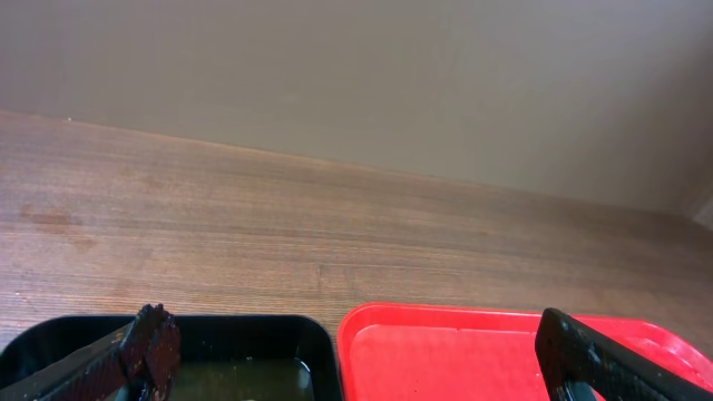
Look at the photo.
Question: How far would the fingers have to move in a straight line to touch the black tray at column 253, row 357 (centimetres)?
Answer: 20.5 cm

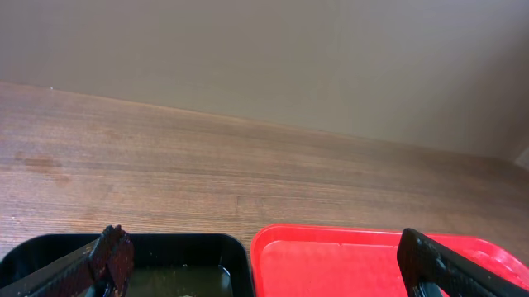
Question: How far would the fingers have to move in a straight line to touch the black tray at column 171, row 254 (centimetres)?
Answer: 19.7 cm

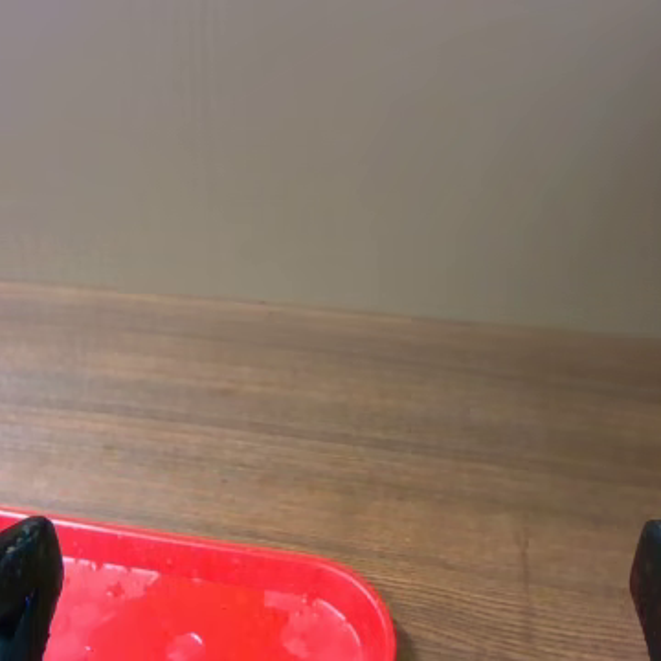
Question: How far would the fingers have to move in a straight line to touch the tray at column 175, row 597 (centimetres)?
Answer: 24.2 cm

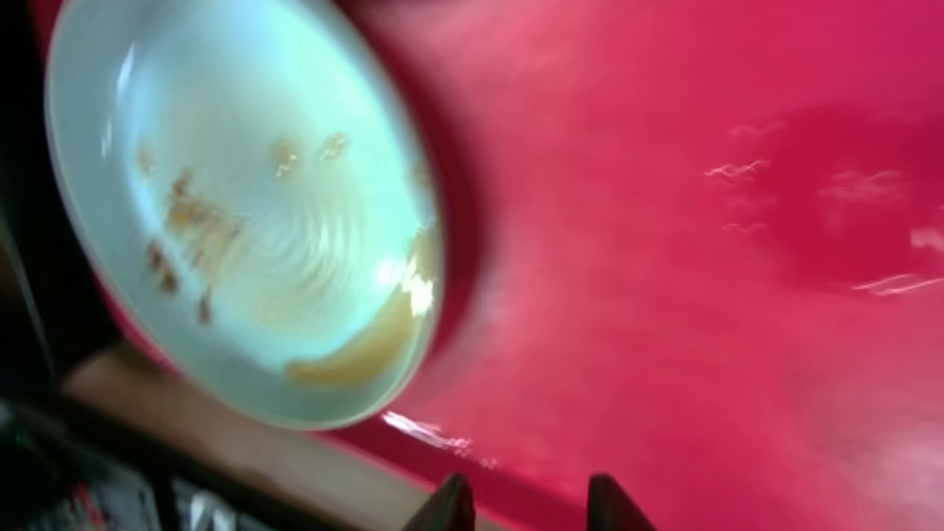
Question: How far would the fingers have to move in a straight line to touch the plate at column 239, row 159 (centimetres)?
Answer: 19.2 cm

